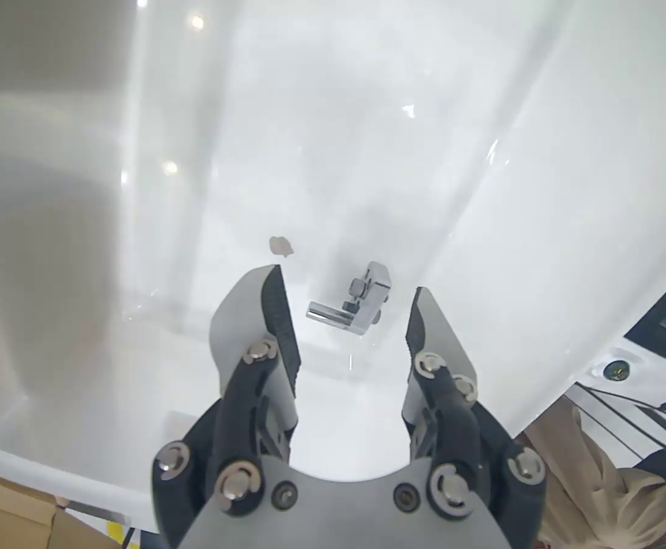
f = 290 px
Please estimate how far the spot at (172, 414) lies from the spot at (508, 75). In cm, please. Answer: 30.0
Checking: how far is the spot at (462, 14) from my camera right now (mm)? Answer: 119
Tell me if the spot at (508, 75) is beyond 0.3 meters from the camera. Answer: No.
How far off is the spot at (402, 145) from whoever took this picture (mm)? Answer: 141
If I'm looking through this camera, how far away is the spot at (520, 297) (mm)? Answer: 178
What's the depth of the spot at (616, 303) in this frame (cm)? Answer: 17.8
